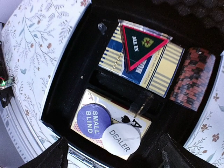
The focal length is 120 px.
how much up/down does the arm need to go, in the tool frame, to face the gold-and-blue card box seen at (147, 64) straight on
Up: 4.9 cm

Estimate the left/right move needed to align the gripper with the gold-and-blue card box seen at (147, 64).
Right: 3.9 cm

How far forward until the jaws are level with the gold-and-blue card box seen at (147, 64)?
Approximately 6.8 cm

